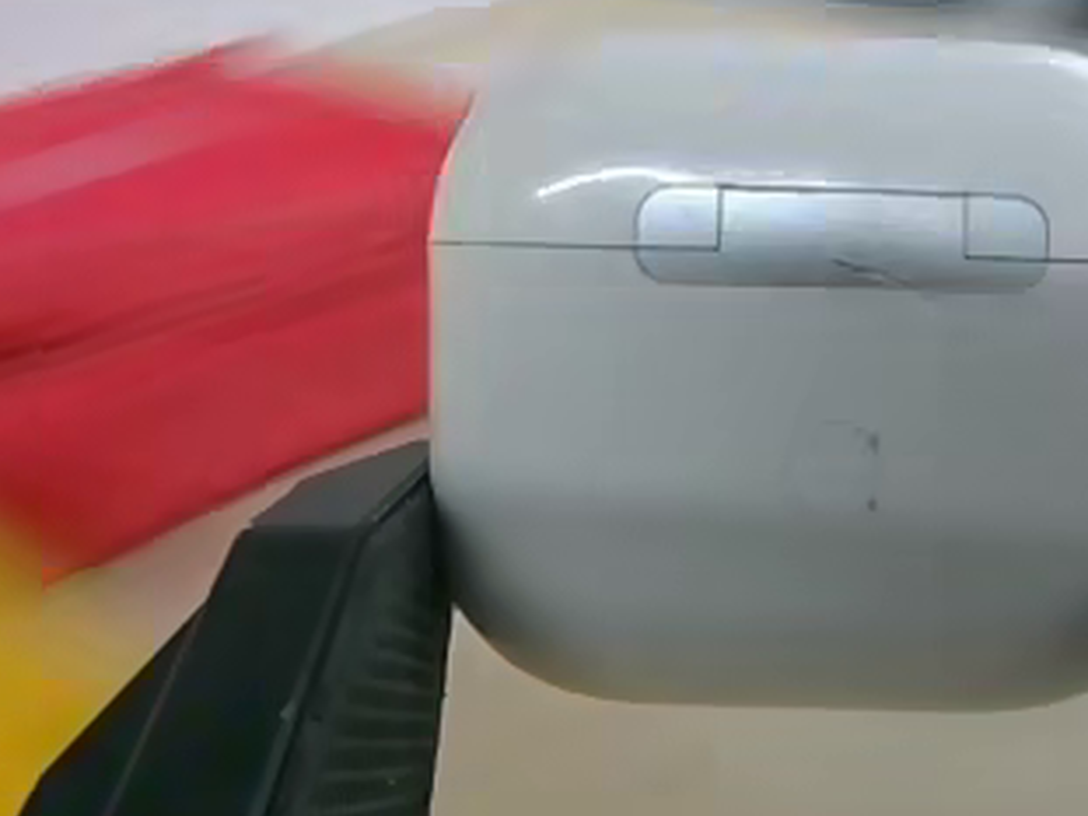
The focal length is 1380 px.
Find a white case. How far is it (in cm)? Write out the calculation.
Position in the image: (827, 337)
Edges: (819, 702), (831, 43)
Apparent size = sqrt((831 - 819)^2 + (702 - 43)^2) = 659 px
Actual size: about 4.3 cm
Depth = focal length * actual size / apparent size = 1380 * 4.3 / 659 = 9.0 cm
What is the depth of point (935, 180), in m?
0.084
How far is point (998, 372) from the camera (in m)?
0.084
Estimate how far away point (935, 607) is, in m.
0.086
